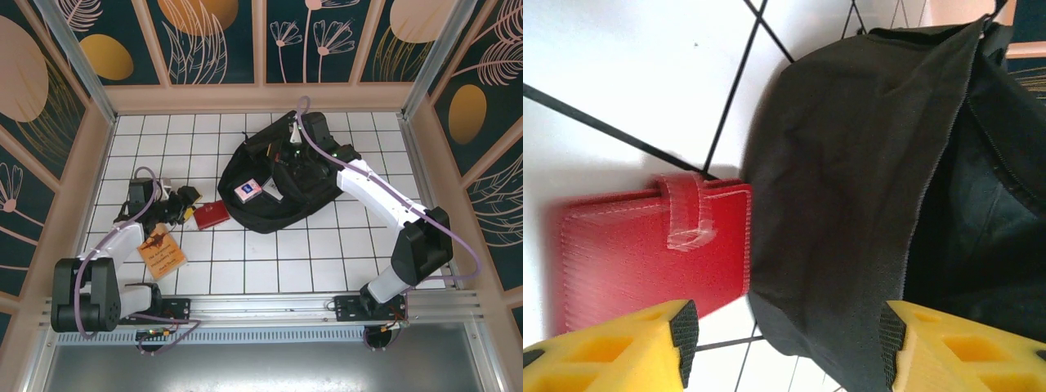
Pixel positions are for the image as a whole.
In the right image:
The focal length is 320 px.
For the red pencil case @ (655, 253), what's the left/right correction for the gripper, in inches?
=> Left by 2.3 inches.
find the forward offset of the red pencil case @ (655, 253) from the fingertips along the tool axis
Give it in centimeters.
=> 4.6 centimeters.
